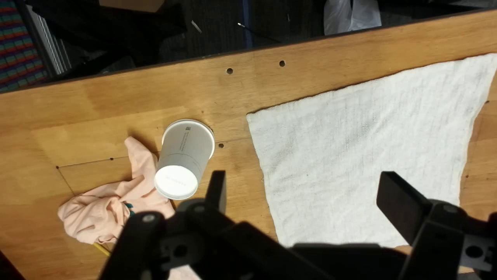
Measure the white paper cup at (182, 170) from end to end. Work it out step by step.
Real size ≈ 13.3 cm
Endpoints: (177, 199), (193, 119)
Size in the image = √((193 − 177)² + (199 − 119)²) = 82 px
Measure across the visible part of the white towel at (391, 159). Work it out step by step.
Real size ≈ 36.8 cm
Endpoints: (265, 191), (468, 141)
Size in the image = √((468 − 265)² + (191 − 141)²) = 209 px
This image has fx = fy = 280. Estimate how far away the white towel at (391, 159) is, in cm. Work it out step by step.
Depth = focal length × real size / size in the image = 280 × 36.8 / 209 = 49.3 cm
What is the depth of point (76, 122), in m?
0.476
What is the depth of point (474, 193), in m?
0.568
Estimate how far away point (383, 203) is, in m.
0.156
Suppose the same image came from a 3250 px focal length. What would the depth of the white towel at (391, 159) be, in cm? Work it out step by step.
Depth = focal length × real size / size in the image = 3250 × 36.8 / 209 = 572.2 cm
